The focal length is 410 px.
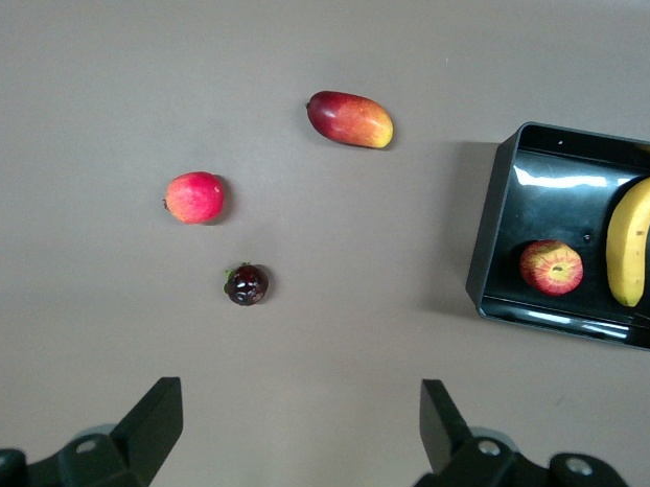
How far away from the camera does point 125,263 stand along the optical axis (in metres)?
0.646

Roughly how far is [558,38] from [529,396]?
20.28 inches

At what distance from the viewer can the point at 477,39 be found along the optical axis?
0.558 meters

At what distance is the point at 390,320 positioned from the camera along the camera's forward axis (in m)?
0.614

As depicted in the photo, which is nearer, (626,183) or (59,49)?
(626,183)

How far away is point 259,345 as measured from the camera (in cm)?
64.0

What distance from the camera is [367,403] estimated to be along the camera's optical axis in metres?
0.634

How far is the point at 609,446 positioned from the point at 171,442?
70.9cm

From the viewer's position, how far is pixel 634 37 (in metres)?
0.540

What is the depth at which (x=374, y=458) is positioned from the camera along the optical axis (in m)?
0.644

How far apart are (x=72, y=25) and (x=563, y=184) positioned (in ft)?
2.492

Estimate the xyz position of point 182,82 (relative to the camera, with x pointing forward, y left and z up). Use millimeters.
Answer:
(605, 213, 241)

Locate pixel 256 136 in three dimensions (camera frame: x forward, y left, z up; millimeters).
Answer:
(603, 101, 159)

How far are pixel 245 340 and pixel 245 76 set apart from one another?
15.79 inches

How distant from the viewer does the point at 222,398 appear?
65.8 centimetres

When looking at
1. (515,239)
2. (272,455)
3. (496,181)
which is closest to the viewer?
(496,181)

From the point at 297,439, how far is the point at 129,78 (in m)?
0.623

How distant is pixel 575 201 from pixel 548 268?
0.125 meters

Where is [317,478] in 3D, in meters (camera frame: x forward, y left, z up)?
(0.659, 0.013, -0.386)

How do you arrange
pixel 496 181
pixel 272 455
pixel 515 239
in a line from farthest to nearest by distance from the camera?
pixel 272 455 > pixel 515 239 > pixel 496 181

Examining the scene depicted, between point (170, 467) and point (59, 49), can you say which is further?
point (170, 467)

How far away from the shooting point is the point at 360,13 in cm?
56.9

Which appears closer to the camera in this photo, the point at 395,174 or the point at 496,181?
the point at 496,181
